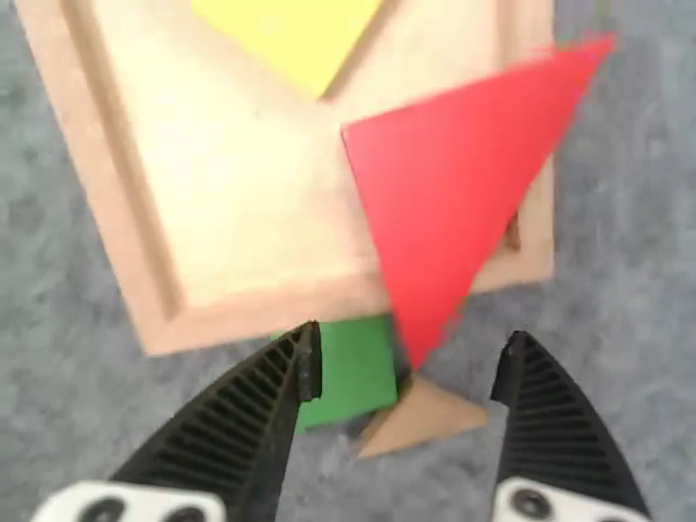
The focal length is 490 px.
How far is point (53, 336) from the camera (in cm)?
14.3
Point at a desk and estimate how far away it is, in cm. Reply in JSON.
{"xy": [65, 413], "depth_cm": 15.3}
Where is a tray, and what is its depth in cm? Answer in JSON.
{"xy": [249, 310], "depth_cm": 13.9}
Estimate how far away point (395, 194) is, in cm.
12.3
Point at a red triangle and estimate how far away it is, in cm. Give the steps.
Location: (458, 185)
Endpoints: (372, 117), (519, 204)
Apparent size = √((519 - 372)² + (204 - 117)²) = 171 px
Real size ≈ 4.4 cm
Depth = focal length · real size / apparent size = 490 · 4.4 / 171 = 12.6 cm
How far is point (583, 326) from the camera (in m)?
0.166
